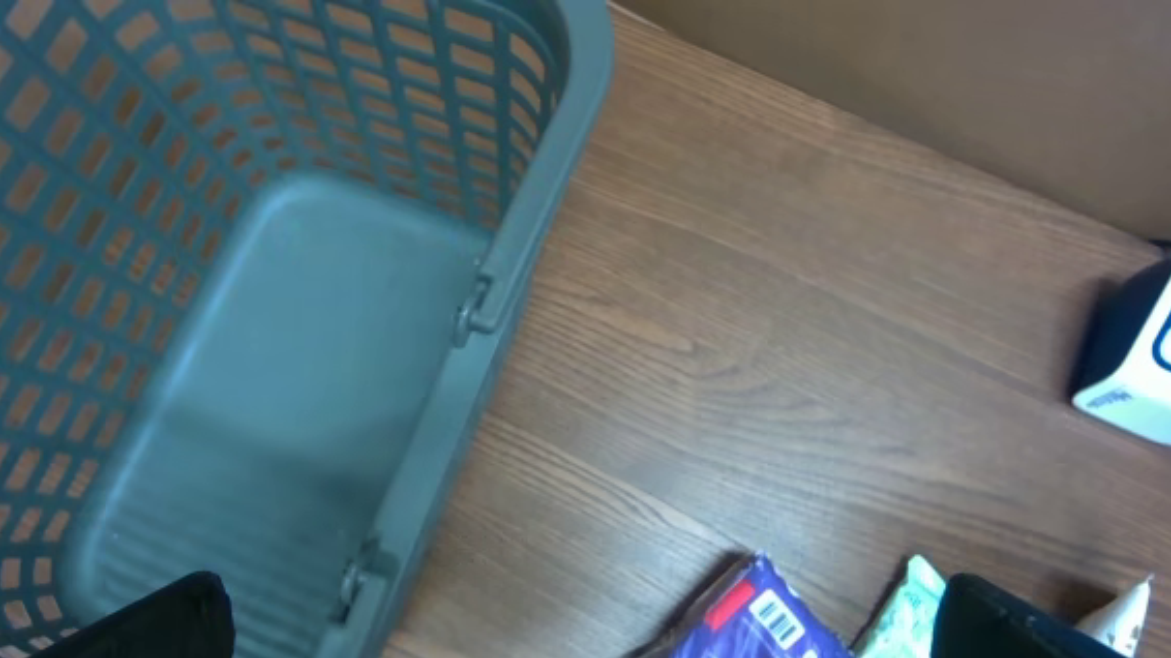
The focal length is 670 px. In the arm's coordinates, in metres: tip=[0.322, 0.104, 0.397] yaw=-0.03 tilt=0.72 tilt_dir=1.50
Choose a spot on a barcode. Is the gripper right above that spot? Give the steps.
Barcode: pixel (768, 609)
Going straight down, the gripper lands at: (546, 566)
Gap right in the image ≈ 0.140 m
Gap up in the image ≈ -0.024 m
Image right, in the arm's axes = (cos(yaw), sin(yaw)) = (cos(-0.03), sin(-0.03)) = (1.000, -0.030)
Image up, in the arm's axes = (-sin(yaw), cos(yaw)) = (0.030, 1.000)
Move = gap right × image right + gap up × image up = 0.140 × (1.000, -0.030) + (-0.024) × (0.030, 1.000) = (0.139, -0.028) m
Goal = tip + move = (0.322, 0.104) + (0.139, -0.028) = (0.461, 0.076) m
Distance to move = √(0.139² + (-0.028)²) = 0.142 m
Lined up (within 0.02 m)? 0.142 ≥ 0.02, so no
